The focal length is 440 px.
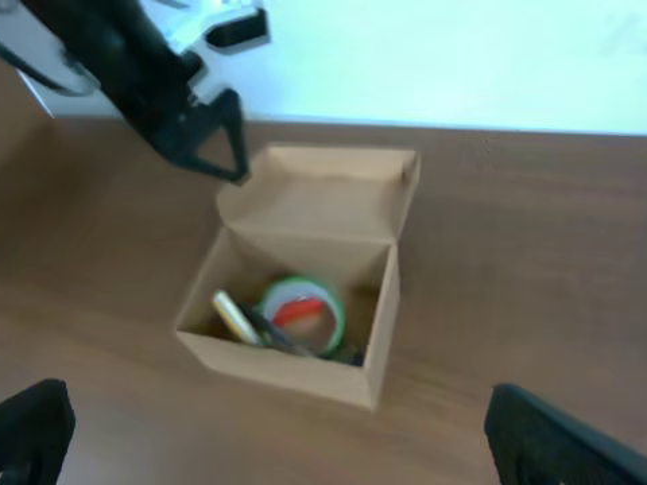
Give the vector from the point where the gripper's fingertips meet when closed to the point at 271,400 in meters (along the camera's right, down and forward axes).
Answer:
(-0.045, 0.131, 0.359)

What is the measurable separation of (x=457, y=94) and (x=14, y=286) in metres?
0.709

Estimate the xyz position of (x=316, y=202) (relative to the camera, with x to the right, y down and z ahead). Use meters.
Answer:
(-0.010, -0.045, 0.502)

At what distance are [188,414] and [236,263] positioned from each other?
0.172 meters

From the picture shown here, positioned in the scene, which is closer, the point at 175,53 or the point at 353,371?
the point at 175,53

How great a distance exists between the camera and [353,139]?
2.259ft

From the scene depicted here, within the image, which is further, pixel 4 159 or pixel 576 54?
pixel 4 159

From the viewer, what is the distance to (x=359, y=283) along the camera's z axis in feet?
1.653

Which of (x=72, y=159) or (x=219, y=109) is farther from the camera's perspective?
(x=72, y=159)

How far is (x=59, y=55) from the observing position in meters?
0.261

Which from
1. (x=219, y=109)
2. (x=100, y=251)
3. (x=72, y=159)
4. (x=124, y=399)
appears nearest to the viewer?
(x=219, y=109)

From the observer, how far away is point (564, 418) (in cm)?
7.9

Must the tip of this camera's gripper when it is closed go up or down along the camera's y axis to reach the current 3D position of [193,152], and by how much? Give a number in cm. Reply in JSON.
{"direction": "up", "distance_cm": 9.6}

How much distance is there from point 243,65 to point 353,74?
18.4 cm

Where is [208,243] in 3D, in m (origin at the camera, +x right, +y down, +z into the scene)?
(-0.163, 0.001, 0.604)

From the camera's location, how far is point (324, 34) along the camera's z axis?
61.8 cm

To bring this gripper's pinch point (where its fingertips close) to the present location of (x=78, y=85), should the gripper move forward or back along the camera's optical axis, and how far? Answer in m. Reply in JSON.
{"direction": "forward", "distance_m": 0.182}

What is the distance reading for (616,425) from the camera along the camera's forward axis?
0.399 meters

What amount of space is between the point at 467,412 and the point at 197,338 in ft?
0.861

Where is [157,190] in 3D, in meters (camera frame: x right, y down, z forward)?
(-0.274, -0.085, 0.694)

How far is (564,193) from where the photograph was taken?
560mm

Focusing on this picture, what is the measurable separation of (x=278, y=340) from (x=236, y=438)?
113mm

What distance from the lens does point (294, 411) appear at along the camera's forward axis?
1.454 feet

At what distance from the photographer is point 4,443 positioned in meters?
0.068

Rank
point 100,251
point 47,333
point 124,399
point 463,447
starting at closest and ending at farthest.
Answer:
1. point 463,447
2. point 124,399
3. point 47,333
4. point 100,251

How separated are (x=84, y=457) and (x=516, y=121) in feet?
2.263

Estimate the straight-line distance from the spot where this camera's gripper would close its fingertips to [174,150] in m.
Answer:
0.228
